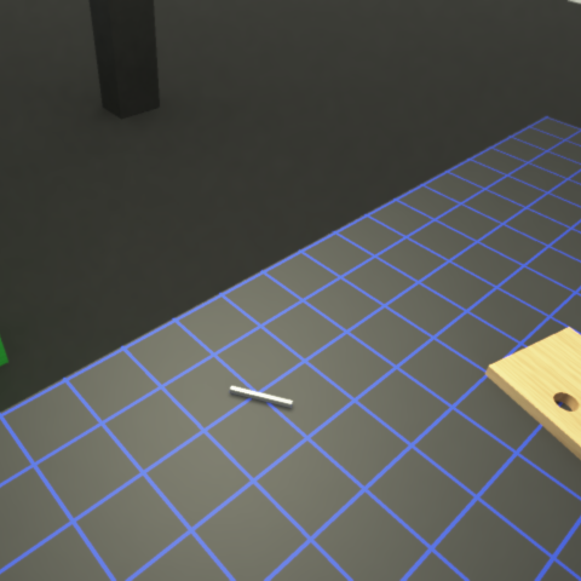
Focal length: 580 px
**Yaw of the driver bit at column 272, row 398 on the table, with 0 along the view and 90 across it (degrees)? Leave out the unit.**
82

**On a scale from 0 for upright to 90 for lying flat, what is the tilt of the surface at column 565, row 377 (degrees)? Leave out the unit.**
90

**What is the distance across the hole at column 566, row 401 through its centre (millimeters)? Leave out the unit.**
20

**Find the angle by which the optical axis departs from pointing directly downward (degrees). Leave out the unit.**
50

